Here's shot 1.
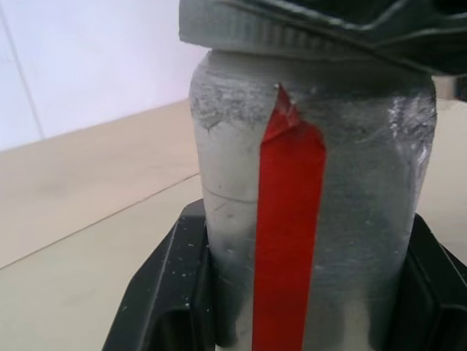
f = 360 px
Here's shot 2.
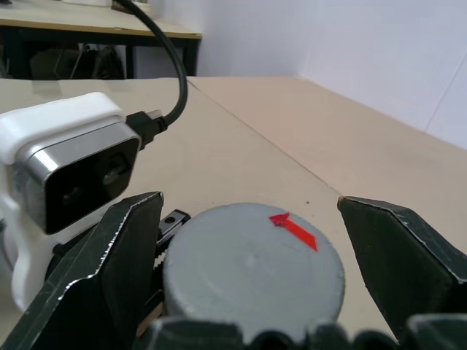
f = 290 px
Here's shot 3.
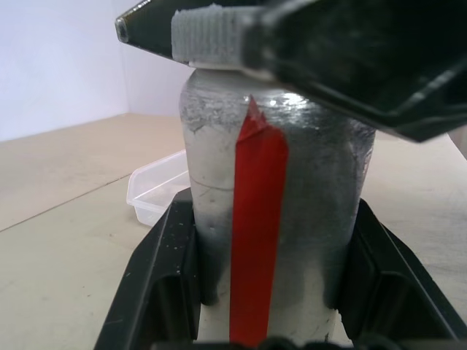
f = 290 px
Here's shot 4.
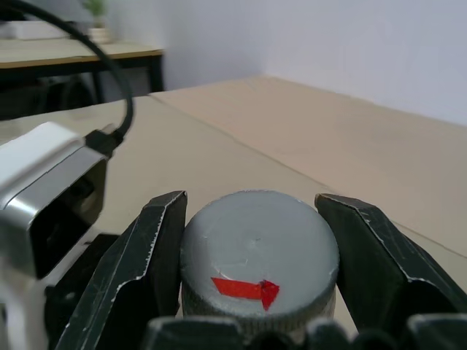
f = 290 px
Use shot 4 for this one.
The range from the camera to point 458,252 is 10.5 inches.
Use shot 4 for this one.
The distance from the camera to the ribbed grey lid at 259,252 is 3.1 inches.
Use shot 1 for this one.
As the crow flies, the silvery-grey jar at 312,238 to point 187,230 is 1.1 inches.
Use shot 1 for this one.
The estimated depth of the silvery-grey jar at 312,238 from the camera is 2.3 inches.
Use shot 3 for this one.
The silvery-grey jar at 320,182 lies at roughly 2.2 inches from the camera.
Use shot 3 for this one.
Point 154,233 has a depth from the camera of 2.7 inches.
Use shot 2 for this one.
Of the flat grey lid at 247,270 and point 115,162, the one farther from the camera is point 115,162.
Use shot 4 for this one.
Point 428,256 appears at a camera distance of 2.4 inches.
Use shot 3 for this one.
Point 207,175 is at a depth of 2.4 inches.
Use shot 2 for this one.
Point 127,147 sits 4.8 inches from the camera.
